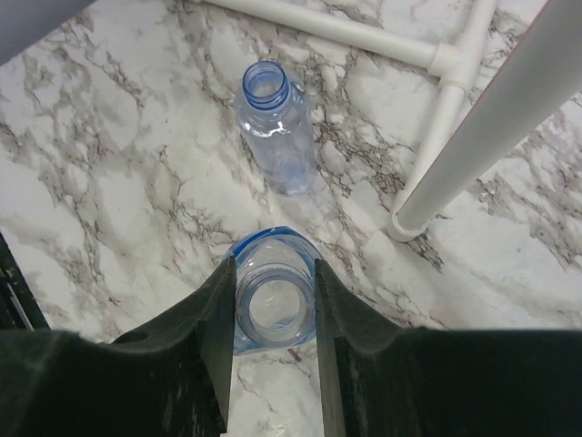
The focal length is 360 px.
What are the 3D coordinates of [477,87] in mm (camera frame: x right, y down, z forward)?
(210, -152, 402)

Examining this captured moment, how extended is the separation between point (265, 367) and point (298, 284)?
249mm

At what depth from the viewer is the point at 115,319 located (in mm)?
387

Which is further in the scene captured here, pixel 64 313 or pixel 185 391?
pixel 64 313

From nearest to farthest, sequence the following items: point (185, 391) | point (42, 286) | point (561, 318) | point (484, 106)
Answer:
point (185, 391) → point (484, 106) → point (561, 318) → point (42, 286)

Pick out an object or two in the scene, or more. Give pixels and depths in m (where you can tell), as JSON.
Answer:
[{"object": "upright pipe post", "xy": [409, 218], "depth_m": 0.297}, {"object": "blue label", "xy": [286, 230]}]

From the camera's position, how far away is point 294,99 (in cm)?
24.3

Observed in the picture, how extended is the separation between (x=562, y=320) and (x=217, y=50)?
48.5cm

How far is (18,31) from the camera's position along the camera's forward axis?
1.585ft

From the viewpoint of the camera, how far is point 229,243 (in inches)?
15.43

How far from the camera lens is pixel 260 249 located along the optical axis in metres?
0.160

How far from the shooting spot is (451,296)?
0.358 m

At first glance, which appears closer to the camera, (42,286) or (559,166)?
(559,166)

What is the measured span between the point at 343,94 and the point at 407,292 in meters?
0.235

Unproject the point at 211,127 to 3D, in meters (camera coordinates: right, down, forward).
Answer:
(-0.098, -0.111, 0.424)

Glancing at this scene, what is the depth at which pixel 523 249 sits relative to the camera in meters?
0.360

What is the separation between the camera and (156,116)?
436 mm

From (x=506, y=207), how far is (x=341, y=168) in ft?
0.584
